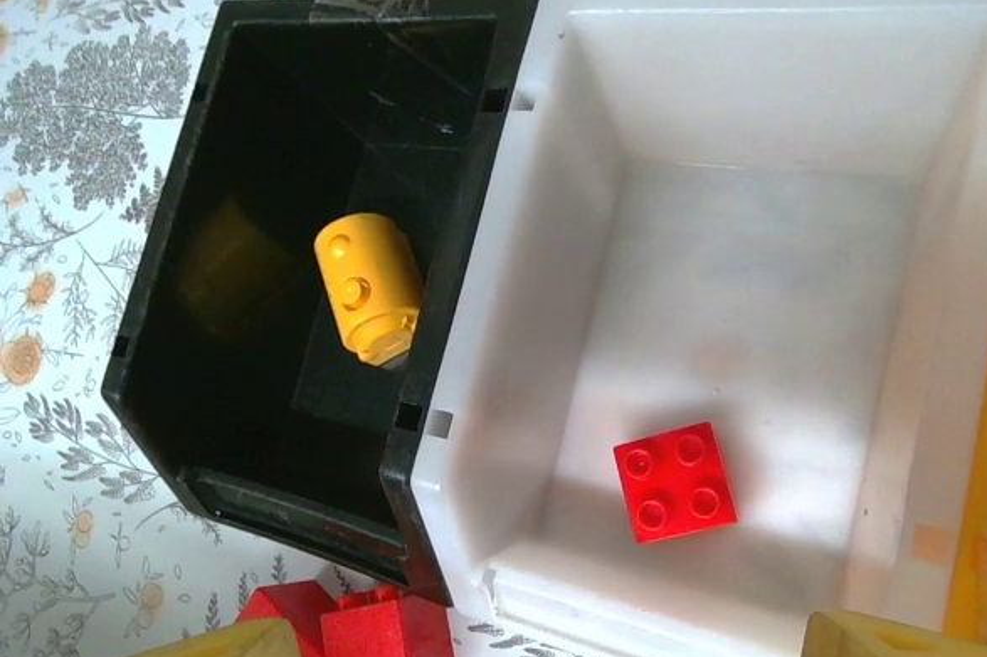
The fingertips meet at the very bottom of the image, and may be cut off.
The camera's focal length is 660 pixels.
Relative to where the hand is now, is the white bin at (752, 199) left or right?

Right

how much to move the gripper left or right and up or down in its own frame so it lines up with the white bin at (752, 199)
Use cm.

7.2 centimetres right / 3.8 centimetres up

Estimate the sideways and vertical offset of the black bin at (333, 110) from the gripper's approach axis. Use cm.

8.3 centimetres left / 6.5 centimetres up

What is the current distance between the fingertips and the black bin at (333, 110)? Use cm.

24.0 centimetres

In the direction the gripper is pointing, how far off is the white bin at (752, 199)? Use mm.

164 millimetres

